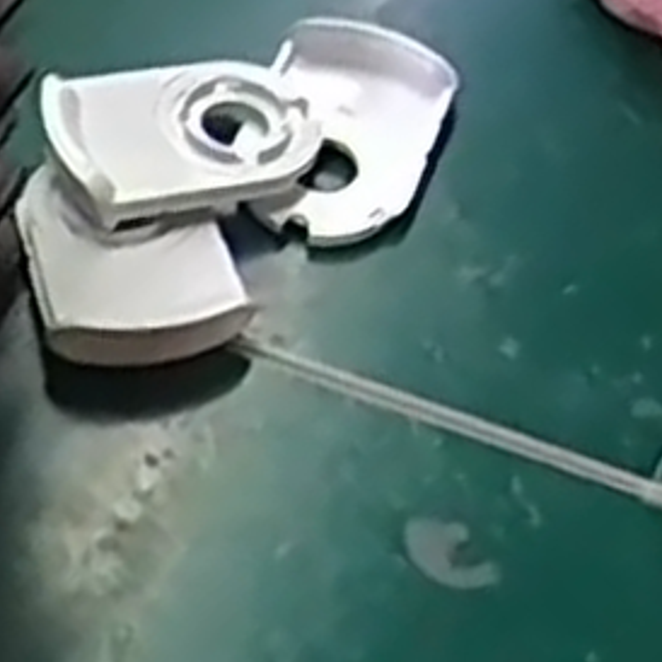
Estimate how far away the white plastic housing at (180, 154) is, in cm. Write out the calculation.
Endpoints: (50, 154), (319, 131)
True span ≈ 8.4 cm
Span in pixels = √((319 − 50)² + (154 − 131)²) = 270 px
Focal length ≈ 1730 px
Distance = focal length × true span ÷ span in pixels = 1730 × 8.4 ÷ 270 = 53.8 cm
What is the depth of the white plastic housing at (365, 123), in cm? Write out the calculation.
Endpoints: (391, 29), (309, 246)
True span ≈ 7.4 cm
Span in pixels = √((391 − 309)² + (246 − 29)²) = 232 px
Distance = focal length × true span ÷ span in pixels = 1730 × 7.4 ÷ 232 = 55.2 cm
